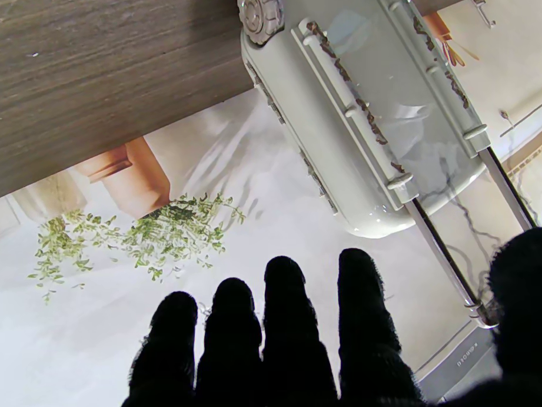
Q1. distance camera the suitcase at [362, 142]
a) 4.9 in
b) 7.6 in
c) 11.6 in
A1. c

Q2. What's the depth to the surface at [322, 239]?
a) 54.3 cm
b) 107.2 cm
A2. a

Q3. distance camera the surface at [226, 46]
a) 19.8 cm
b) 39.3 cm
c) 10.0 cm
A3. b

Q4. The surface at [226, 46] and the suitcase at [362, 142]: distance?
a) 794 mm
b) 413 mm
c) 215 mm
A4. c

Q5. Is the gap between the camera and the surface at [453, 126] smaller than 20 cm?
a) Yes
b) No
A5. b

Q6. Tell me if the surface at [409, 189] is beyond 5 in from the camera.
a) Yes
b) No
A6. a

